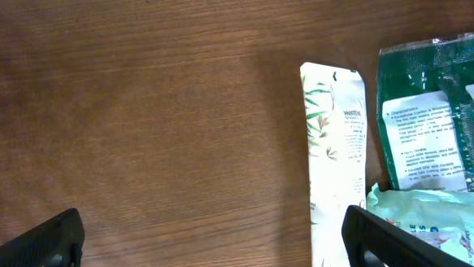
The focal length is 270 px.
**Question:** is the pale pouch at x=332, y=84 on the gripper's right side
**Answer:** Yes.

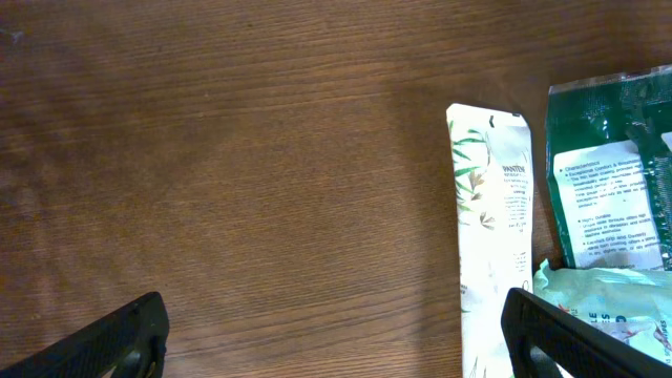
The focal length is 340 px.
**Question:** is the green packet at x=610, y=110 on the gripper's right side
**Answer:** Yes.

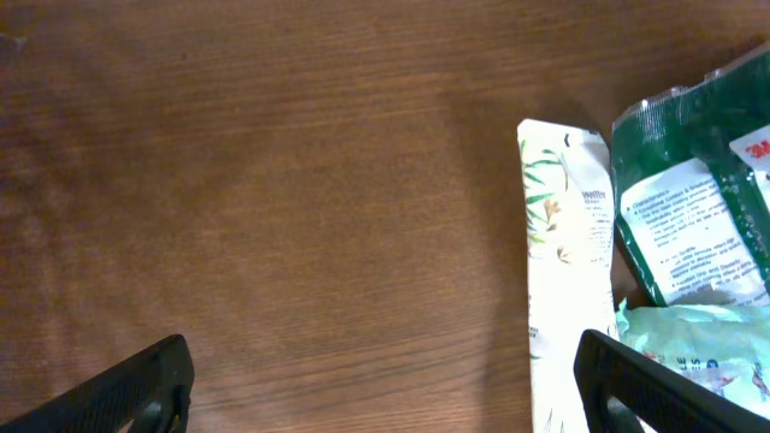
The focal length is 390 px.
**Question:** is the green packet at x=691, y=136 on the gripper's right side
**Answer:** Yes.

